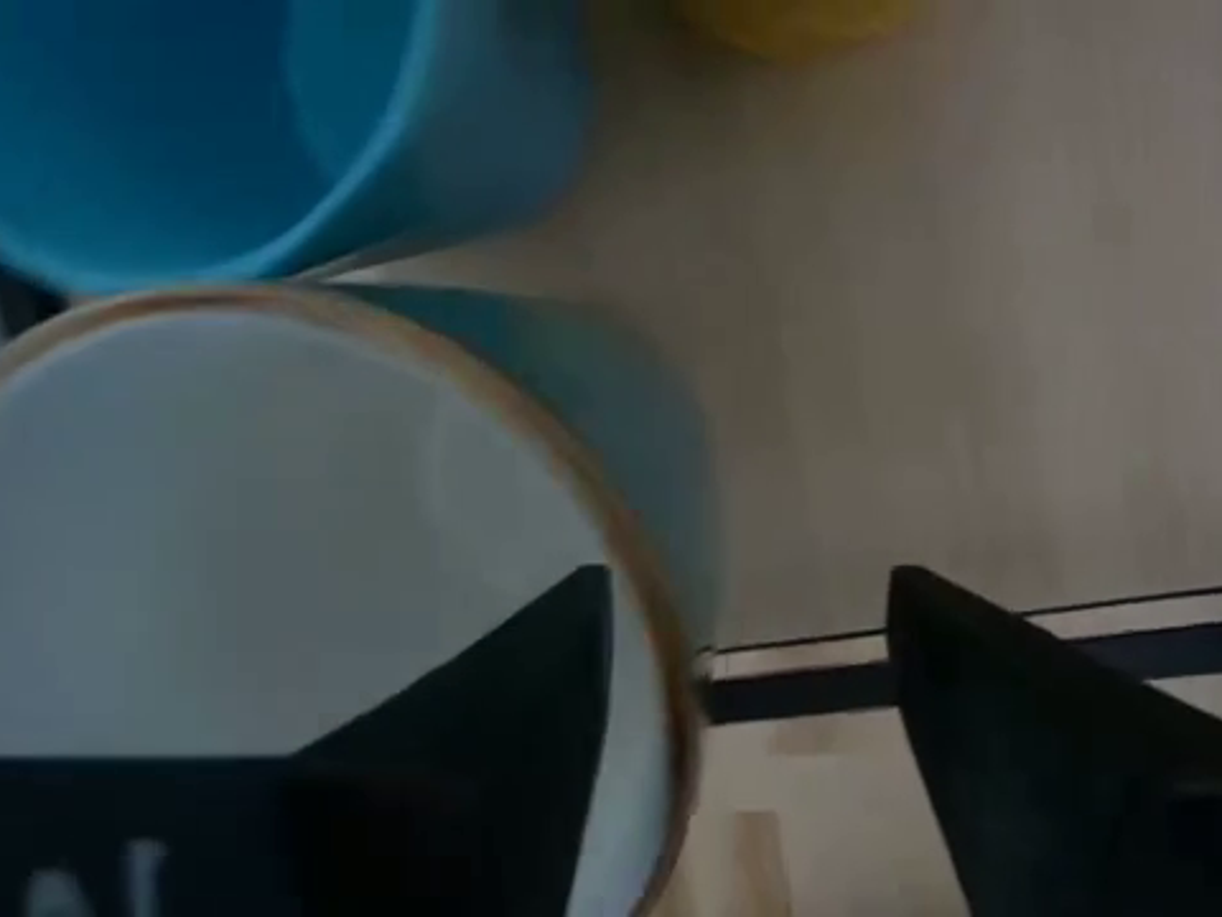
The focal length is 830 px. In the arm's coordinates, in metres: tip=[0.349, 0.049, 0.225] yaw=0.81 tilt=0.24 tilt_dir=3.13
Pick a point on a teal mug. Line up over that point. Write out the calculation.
Teal mug: pixel (281, 587)
Spot straight below the gripper: (796, 488)
Error right in the picture ≈ -0.068 m
Error up in the picture ≈ 0.002 m
Picture right, in the arm's axes = (cos(yaw), sin(yaw)) = (cos(0.81), sin(0.81)) = (0.689, 0.724)
Picture up, in the arm's axes = (-sin(yaw), cos(yaw)) = (-0.724, 0.689)
Move = error right × picture right + error up × picture up = -0.068 × (0.689, 0.724) + 0.002 × (-0.724, 0.689) = (-0.048, -0.048) m
Goal = tip + move = (0.349, 0.049) + (-0.048, -0.048) = (0.301, 0.001) m
Distance to move = √((-0.048)² + (-0.048)²) = 0.068 m
Already lined up (within 0.02 m)? 0.068 ≥ 0.02, so no
